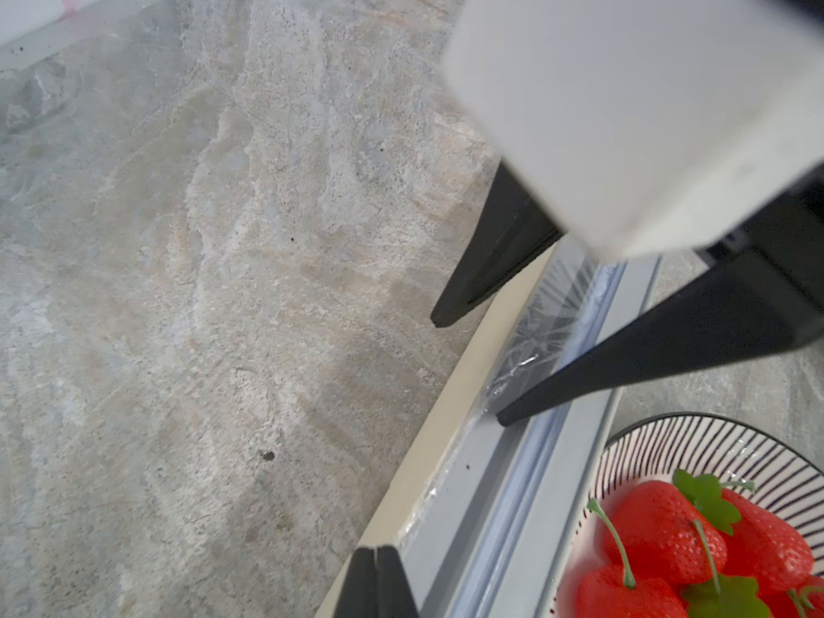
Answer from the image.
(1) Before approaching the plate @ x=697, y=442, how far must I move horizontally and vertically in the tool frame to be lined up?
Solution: Right by 15.4 centimetres, down by 4.9 centimetres.
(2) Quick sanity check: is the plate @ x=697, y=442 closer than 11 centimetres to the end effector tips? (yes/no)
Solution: No.
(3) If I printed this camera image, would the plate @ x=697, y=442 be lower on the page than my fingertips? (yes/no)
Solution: No.
